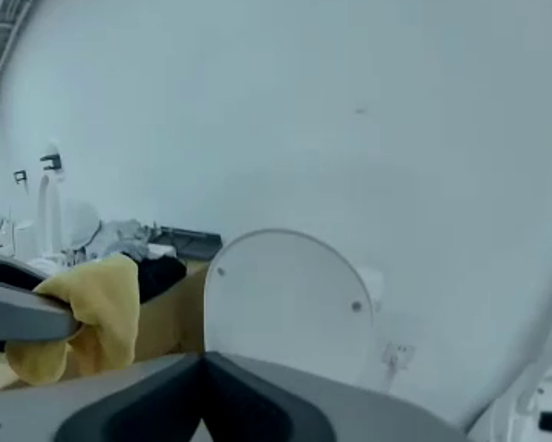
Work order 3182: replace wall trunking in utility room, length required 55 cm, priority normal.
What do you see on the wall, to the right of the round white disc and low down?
A wall socket
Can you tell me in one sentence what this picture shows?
It shows a gripper holding a yellow cloth in a room with a pale wall, a round white disc and a pile of fabric.
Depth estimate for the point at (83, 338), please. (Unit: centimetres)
10.9cm
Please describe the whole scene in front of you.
A yellow cloth hangs from a grey part of the gripper on the left, near a brown box-like object and a pile of grey and black fabric. A round white disc stands upright in front of a plain pale wall. A wall socket with something plugged in is visible lower on the right.
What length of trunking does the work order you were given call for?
55 cm
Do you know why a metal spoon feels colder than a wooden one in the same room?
Metal conducts heat away from the hand faster than wood does.
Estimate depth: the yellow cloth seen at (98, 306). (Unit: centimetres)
10.7cm
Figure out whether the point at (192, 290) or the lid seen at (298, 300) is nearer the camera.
the lid seen at (298, 300)
